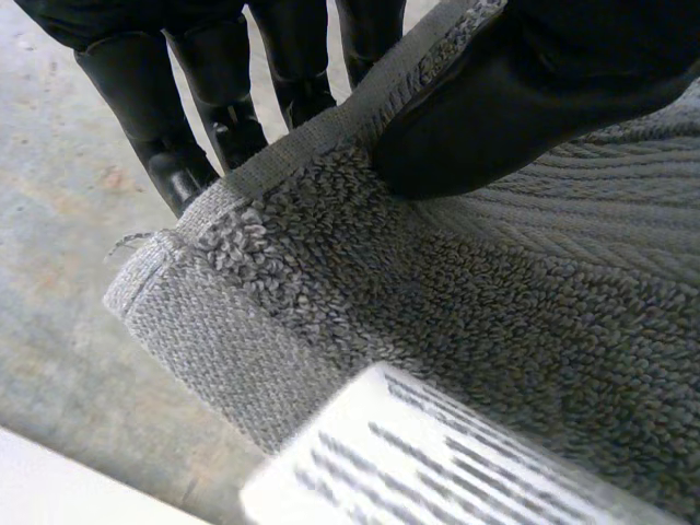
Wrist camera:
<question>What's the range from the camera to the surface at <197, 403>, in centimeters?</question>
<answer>About 54 cm from the camera.</answer>
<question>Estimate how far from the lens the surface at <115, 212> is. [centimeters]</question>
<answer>It's roughly 53 cm from the lens.</answer>
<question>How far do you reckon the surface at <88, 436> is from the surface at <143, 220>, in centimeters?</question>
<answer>27 cm</answer>
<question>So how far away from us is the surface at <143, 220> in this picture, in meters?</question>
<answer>I'd say 0.54 m.</answer>
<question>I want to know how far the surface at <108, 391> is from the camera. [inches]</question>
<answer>About 21 in.</answer>
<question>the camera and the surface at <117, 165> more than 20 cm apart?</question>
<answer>yes</answer>
